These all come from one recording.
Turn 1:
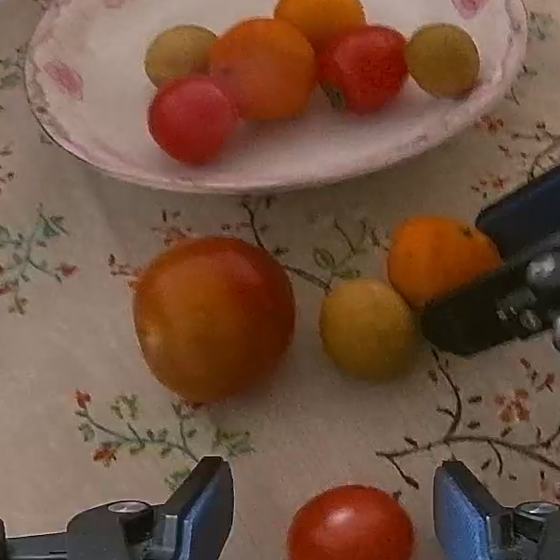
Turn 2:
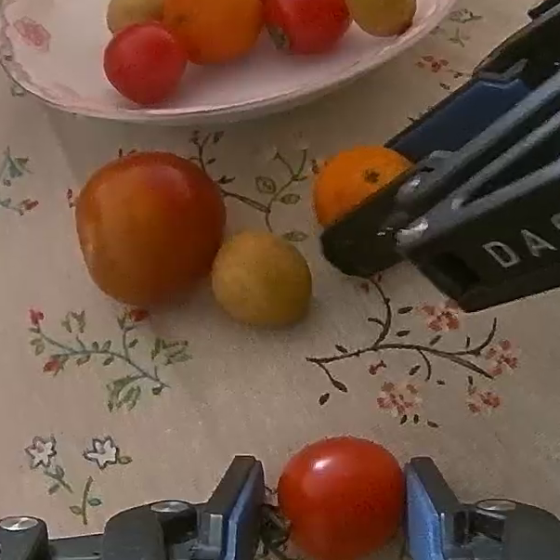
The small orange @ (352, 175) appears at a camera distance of 7.5 inches.
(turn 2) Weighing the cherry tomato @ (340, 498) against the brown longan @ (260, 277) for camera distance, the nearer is the cherry tomato.
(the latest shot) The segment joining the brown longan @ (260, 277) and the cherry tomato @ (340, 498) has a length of 2.6 inches.
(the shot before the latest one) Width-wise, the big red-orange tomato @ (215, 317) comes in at 1.7 inches.
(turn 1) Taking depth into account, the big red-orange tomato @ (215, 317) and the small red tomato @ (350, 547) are 2.5 inches apart.
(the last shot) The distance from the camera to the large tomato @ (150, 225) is 6.9 inches.
